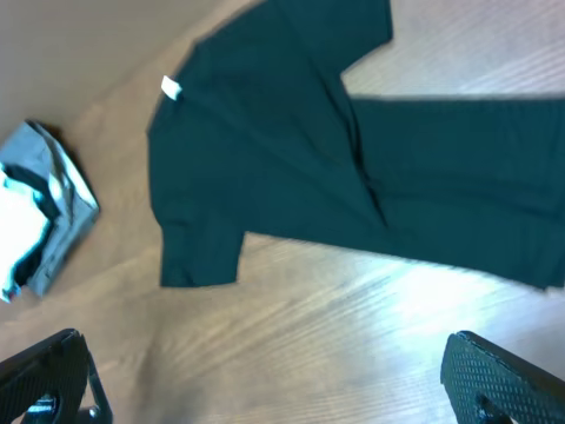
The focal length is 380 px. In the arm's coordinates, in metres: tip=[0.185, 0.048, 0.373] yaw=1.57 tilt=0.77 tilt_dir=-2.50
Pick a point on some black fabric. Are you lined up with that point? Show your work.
Black fabric: at (437, 180)
Where the gripper would land if it went straight down: (440, 290)
Gap right in the image ~ 0.004 m
Gap up in the image ~ 0.124 m
Image right, in the arm's axes = (cos(yaw), sin(yaw)) = (cos(1.57), sin(1.57)) = (0.001, 1.000)
Image up, in the arm's axes = (-sin(yaw), cos(yaw)) = (-1.000, 0.001)
Move = gap right * image right + gap up * image up = 0.004 * (0.001, 1.000) + 0.124 * (-1.000, 0.001) = (-0.124, 0.004) m
Goal = tip + move = (0.185, 0.048) + (-0.124, 0.004) = (0.061, 0.052) m
Distance to move = sqrt((-0.124)**2 + 0.004**2) = 0.124 m
Lined up (within 0.02 m)? 0.124 >= 0.02, so no
